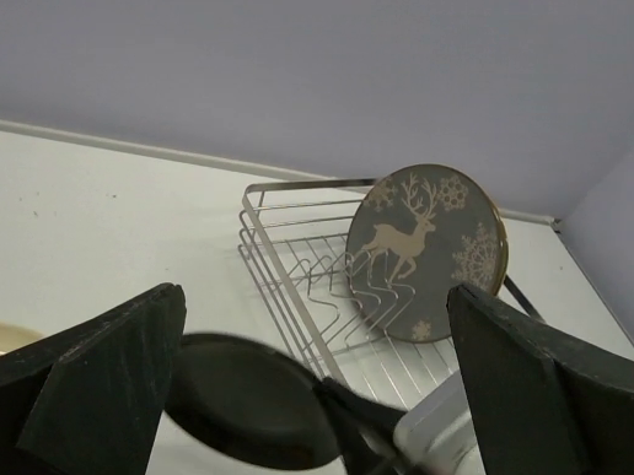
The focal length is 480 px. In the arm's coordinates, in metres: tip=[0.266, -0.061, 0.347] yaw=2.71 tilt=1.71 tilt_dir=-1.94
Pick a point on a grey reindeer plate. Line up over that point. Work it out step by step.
Grey reindeer plate: at (428, 233)
Where the gripper would land: below the picture
Error right in the picture ≈ 0.209 m
Error up in the picture ≈ 0.325 m
Picture right, in the arm's axes = (cos(yaw), sin(yaw)) = (cos(2.71), sin(2.71)) = (-0.908, 0.418)
Picture up, in the arm's axes = (-sin(yaw), cos(yaw)) = (-0.418, -0.908)
Move = error right × picture right + error up × picture up = 0.209 × (-0.908, 0.418) + 0.325 × (-0.418, -0.908) = (-0.326, -0.208) m
Target = tip + move = (0.266, -0.061) + (-0.326, -0.208) = (-0.060, -0.269) m
Length of the move = √((-0.326)² + (-0.208)²) = 0.387 m
Lined up already (within 0.02 m)? 0.387 ≥ 0.02, so no
